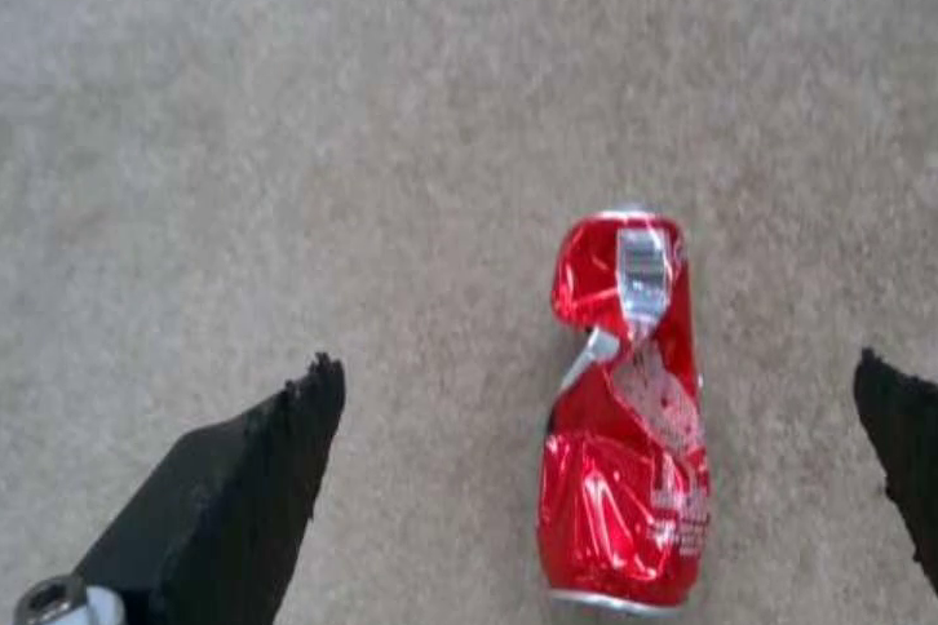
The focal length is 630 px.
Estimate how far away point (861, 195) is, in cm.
32.5
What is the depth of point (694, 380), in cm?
24.8
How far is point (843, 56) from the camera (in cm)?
35.7
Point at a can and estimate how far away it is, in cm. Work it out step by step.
Position in the image: (629, 435)
Edges: (550, 406), (700, 414)
Apparent span = √((700 − 550)² + (414 − 406)²) = 150 px
Physical span ≈ 5.7 cm
Depth = focal length × physical span / apparent span = 630 × 5.7 / 150 = 23.9 cm
